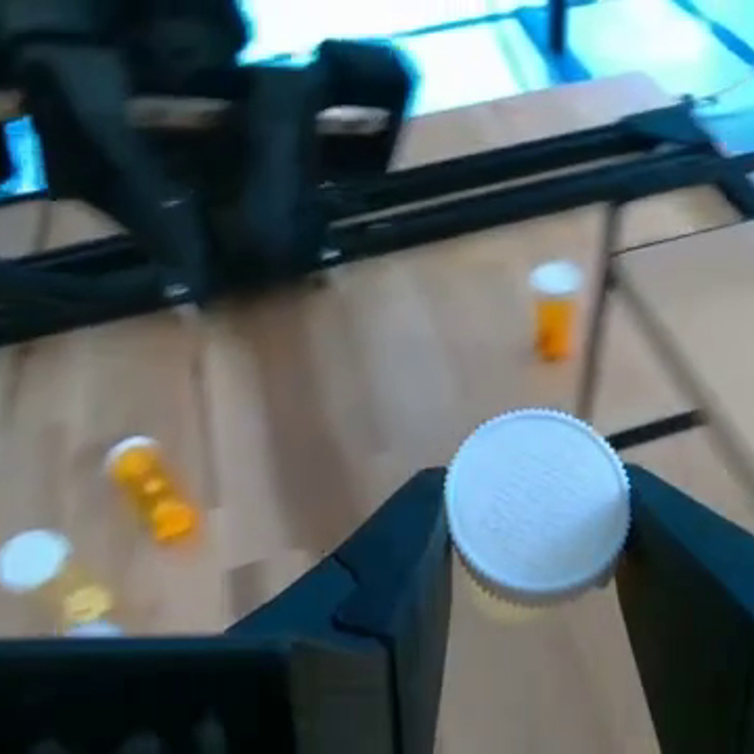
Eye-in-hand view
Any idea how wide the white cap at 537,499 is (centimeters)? I'd estimate 2.5 centimeters.
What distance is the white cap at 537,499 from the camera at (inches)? Its depth is about 3.6 inches.
